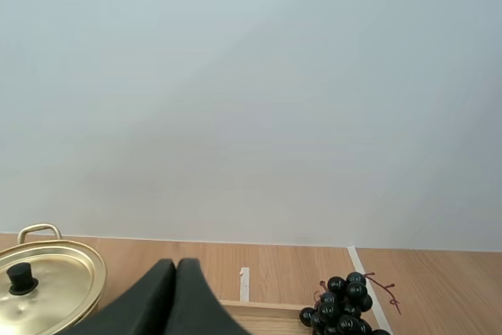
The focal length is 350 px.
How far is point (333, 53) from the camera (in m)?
0.43
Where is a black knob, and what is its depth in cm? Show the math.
Pixel: (23, 283)
Opposite edges: (13, 265), (26, 292)
Size in the image = √((26 − 13)² + (292 − 265)²) = 30 px
Actual size ≈ 3.2 cm
Depth = focal length × actual size ÷ size in the image = 350 × 3.2 ÷ 30 = 37.3 cm
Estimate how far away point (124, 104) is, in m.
0.48
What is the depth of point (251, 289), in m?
0.47
